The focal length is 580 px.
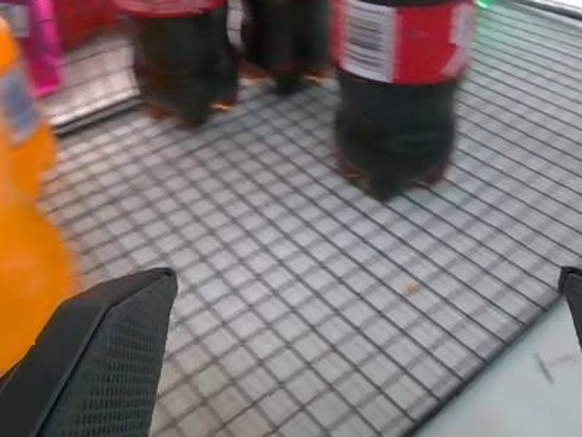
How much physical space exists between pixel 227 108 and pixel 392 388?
8.12 inches

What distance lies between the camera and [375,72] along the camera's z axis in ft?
0.773

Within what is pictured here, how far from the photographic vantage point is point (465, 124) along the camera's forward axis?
32.8 centimetres

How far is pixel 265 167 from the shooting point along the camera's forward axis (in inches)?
12.11

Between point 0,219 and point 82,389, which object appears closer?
point 82,389

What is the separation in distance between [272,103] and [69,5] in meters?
0.164

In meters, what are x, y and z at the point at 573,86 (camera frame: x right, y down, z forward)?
(0.177, -0.083, 0.354)

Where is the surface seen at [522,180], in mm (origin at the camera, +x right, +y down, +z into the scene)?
(117, -19, 288)

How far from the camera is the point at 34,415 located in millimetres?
62

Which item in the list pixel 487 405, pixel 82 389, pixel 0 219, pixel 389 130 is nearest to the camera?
pixel 82 389

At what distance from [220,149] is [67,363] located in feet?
0.849

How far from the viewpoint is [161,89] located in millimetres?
310

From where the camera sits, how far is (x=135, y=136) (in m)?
0.335

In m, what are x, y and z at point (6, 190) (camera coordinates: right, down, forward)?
(-0.069, -0.007, 0.143)

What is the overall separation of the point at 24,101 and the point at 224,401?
16.2 cm

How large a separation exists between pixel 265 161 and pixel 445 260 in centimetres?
11.3

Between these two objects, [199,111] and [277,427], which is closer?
[277,427]

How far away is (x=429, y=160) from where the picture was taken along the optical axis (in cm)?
26.5

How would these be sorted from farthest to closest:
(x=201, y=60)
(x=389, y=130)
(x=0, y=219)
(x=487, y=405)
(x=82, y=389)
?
1. (x=201, y=60)
2. (x=389, y=130)
3. (x=487, y=405)
4. (x=0, y=219)
5. (x=82, y=389)

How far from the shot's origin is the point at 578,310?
0.096m

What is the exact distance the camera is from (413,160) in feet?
0.859

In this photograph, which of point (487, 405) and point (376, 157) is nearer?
point (487, 405)

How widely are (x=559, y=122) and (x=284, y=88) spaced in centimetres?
16.3
